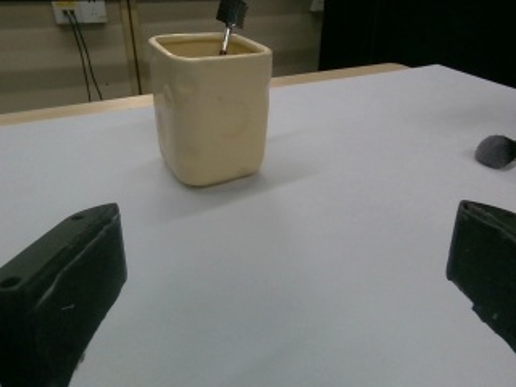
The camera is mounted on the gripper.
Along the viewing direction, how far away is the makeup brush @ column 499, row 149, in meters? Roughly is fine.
About 0.35 meters.
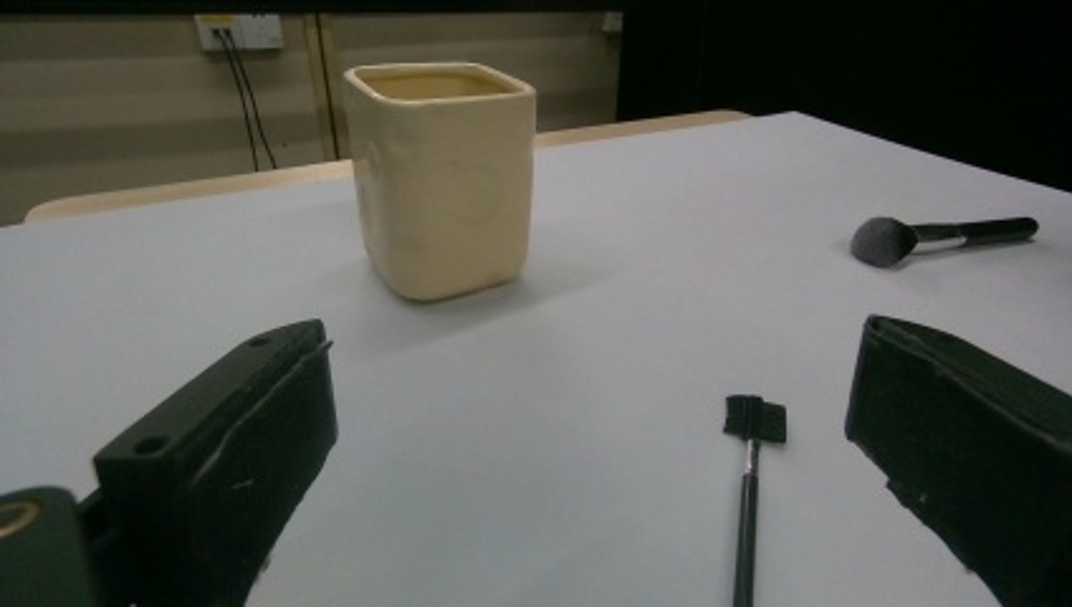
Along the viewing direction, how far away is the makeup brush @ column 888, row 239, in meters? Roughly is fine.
About 0.36 meters.
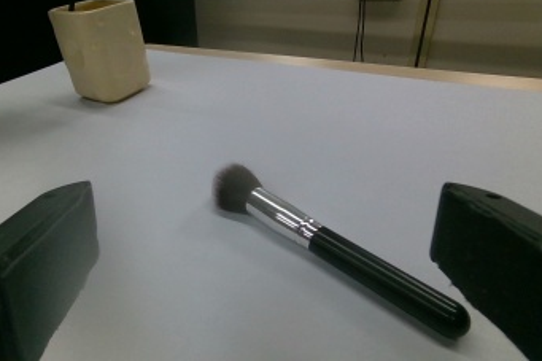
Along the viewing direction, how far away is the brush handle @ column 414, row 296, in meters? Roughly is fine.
About 0.16 meters.
